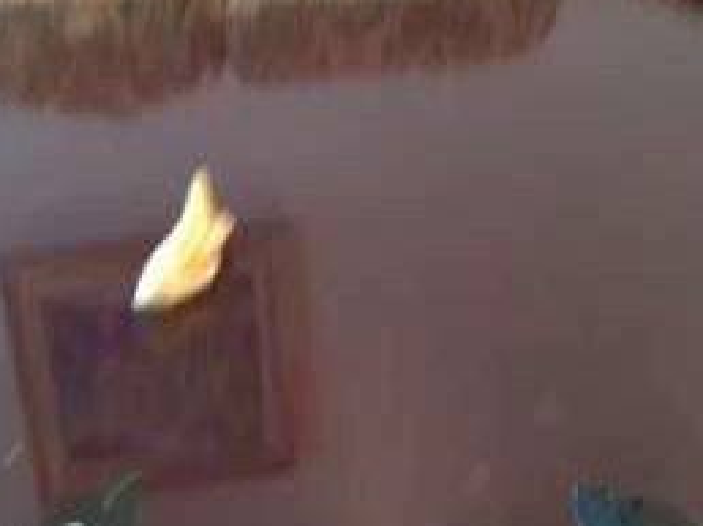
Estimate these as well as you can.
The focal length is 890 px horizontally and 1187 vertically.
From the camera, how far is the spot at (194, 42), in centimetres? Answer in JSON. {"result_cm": 88.2}
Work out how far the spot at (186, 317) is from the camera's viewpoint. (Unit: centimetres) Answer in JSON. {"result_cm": 53.5}
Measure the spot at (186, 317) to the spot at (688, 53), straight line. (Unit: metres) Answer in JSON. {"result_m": 0.527}
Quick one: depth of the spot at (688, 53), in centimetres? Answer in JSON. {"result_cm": 82.4}
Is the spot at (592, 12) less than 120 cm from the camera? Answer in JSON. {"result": true}
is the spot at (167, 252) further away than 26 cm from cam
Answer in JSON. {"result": true}
